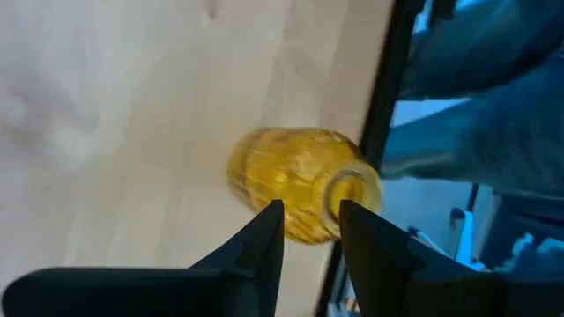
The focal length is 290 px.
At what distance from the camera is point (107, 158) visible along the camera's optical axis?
0.542 ft

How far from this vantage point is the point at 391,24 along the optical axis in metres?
0.252

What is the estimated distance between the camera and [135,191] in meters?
0.174

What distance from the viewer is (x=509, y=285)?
3.5cm

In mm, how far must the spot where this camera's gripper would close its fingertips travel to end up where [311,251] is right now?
149

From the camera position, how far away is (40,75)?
147 mm

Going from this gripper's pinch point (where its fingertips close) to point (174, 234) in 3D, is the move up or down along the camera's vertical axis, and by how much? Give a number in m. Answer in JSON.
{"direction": "down", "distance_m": 0.029}

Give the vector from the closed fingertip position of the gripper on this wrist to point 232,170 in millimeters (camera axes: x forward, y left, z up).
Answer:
(88, 46, 13)

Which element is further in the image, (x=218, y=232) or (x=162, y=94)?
(x=218, y=232)

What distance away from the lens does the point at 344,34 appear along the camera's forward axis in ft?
0.755

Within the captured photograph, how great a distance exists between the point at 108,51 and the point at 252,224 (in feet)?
0.470

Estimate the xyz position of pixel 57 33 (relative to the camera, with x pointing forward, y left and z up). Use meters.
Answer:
(0.148, 0.119, 0.067)

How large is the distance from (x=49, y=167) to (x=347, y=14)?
230mm

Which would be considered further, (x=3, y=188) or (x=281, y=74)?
(x=281, y=74)

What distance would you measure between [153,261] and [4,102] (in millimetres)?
117

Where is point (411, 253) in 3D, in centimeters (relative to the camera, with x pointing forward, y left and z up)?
(6.5, -2.9, -2.1)

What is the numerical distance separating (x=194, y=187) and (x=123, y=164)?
0.146 ft

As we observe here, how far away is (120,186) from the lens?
0.170m

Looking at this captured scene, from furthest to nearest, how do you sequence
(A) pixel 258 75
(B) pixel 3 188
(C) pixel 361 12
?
(C) pixel 361 12
(A) pixel 258 75
(B) pixel 3 188

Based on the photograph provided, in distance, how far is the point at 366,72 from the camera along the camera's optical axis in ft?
0.805

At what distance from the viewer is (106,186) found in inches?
6.56

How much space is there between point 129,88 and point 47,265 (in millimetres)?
110

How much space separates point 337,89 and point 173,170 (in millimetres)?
142

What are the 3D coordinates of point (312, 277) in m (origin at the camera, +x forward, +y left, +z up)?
(0.250, -0.025, -0.102)

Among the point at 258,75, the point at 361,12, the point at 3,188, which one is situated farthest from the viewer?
the point at 361,12

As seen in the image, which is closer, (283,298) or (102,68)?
(102,68)

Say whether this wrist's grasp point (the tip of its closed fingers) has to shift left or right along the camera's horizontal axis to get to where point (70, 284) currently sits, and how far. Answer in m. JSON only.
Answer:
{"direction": "left", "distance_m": 0.037}
